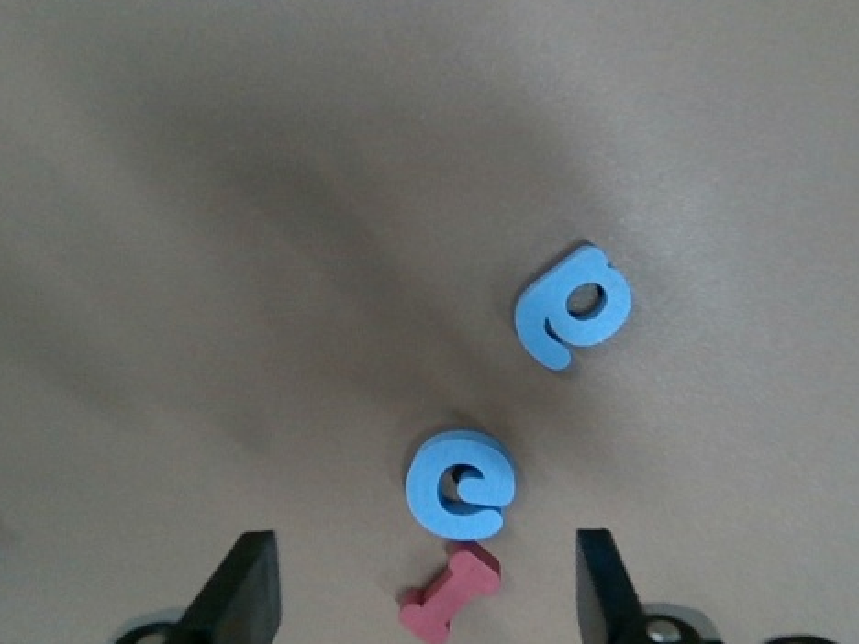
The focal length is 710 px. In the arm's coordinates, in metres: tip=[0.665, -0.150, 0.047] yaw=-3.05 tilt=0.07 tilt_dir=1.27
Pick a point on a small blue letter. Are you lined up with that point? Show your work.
Small blue letter: pixel (472, 516)
Spot straight below the gripper: (438, 479)
Offset right in the picture ≈ 0.010 m
Offset up in the picture ≈ -0.012 m
Picture right, in the arm's axes = (cos(yaw), sin(yaw)) = (cos(-3.05), sin(-3.05)) = (-0.996, -0.091)
Picture up, in the arm's axes = (-sin(yaw), cos(yaw)) = (0.091, -0.996)
Move = offset right × picture right + offset up × picture up = 0.010 × (-0.996, -0.091) + (-0.012) × (0.091, -0.996) = (-0.011, 0.011) m
New position = tip + move = (0.665, -0.150) + (-0.011, 0.011) = (0.654, -0.139) m
Distance to move = √((-0.011)² + 0.011²) = 0.016 m
Lined up (within 0.02 m)? 0.016 < 0.02, so yes
